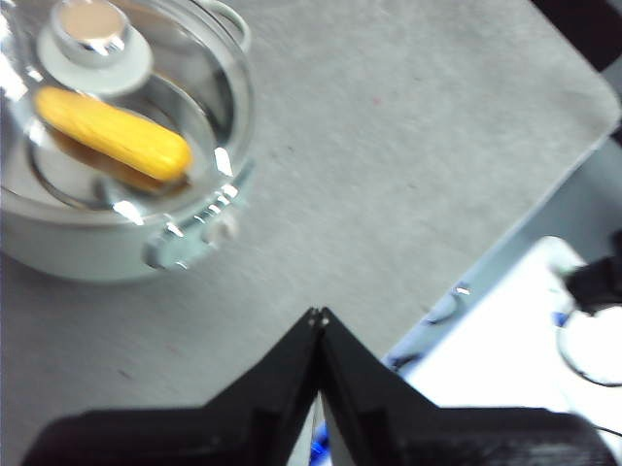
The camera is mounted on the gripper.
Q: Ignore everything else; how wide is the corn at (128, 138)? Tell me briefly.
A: 3.9cm, roughly.
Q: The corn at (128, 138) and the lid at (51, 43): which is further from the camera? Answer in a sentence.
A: The corn is further.
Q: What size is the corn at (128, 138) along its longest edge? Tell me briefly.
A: Best guess, 14.0cm.
